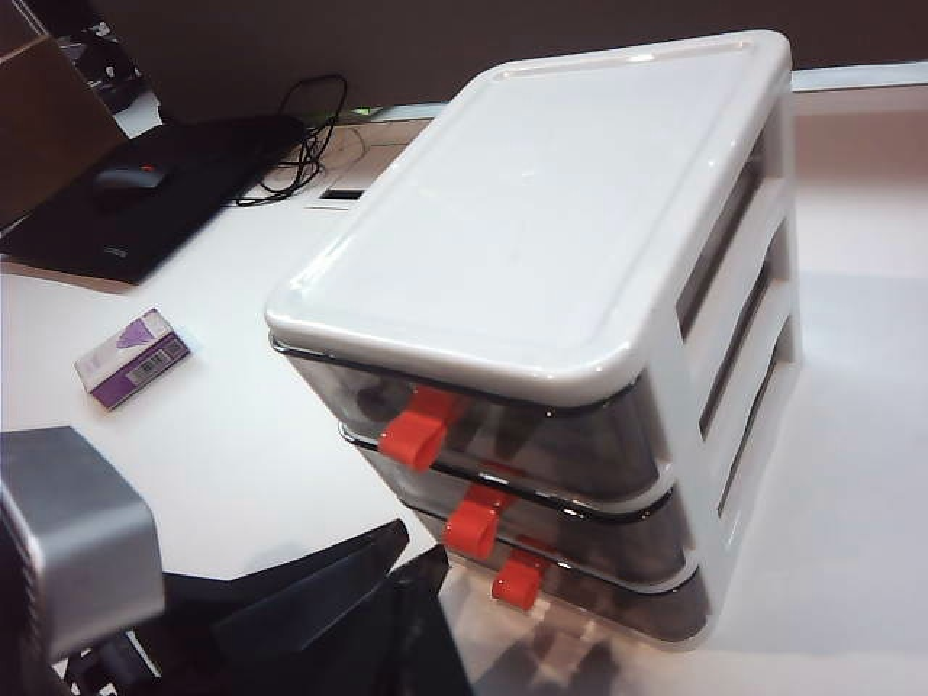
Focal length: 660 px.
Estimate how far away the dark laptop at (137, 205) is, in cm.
77.1
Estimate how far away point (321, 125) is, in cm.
77.9
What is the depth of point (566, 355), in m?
0.16
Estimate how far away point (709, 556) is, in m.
0.23
